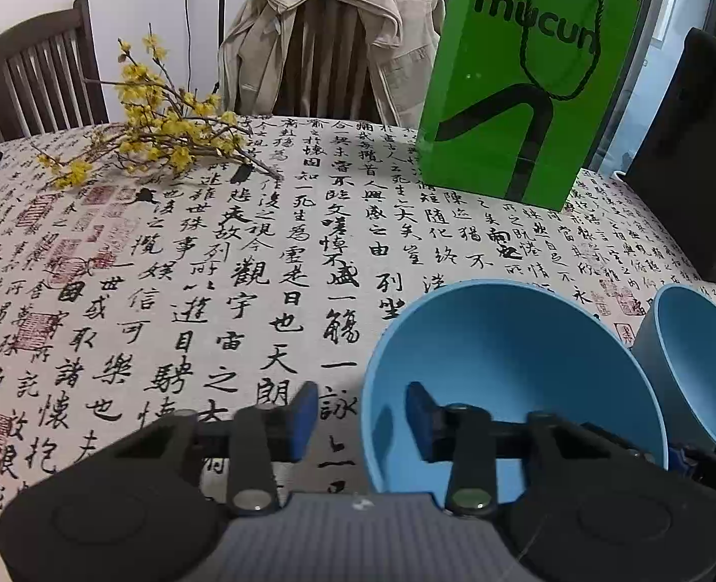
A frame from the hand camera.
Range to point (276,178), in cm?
36.7 centimetres
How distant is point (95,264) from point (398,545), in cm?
31.7 centimetres
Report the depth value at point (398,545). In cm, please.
4.8 centimetres
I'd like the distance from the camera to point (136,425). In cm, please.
18.1 centimetres
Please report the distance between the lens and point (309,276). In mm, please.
280 millimetres
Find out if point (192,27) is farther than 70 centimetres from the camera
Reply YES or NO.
YES
